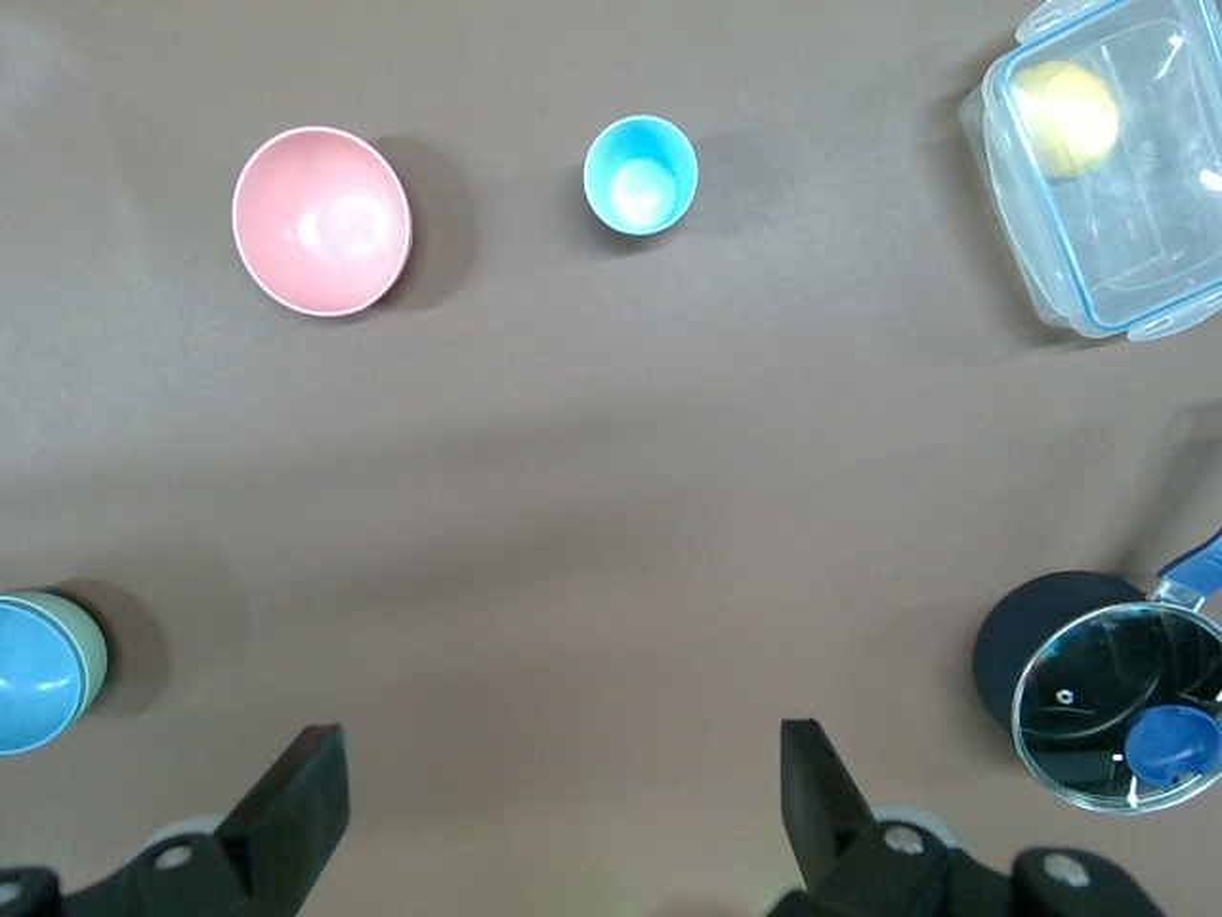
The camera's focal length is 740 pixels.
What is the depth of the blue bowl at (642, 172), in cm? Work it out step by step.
True span ≈ 9.1 cm
Edges: (640, 115), (640, 234)
Span in pixels = 234 - 115 = 119 px
Depth = focal length * true span / span in pixels = 740 * 9.1 / 119 = 56.6 cm
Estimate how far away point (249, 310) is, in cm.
61.0
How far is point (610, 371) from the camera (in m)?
0.603
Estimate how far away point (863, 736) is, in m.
0.653
